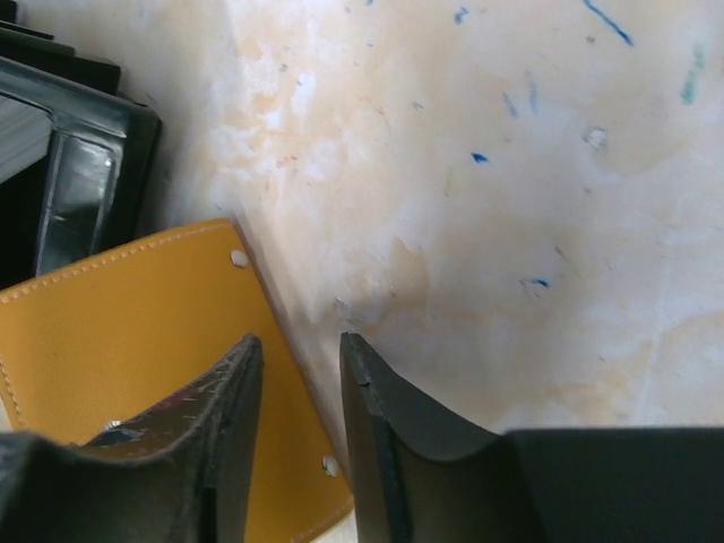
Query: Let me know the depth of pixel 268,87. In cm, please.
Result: Approximately 15.6 cm.
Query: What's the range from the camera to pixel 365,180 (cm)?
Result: Depth: 14.3 cm.
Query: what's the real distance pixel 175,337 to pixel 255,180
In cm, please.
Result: Straight line: 5.8 cm.
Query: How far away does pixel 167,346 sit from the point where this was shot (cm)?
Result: That's 14.4 cm.
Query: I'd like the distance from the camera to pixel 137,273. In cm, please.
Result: It's 14.6 cm away.
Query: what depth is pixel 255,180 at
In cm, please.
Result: I'd say 16.4 cm.
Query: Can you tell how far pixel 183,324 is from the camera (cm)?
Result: Close to 14.7 cm.
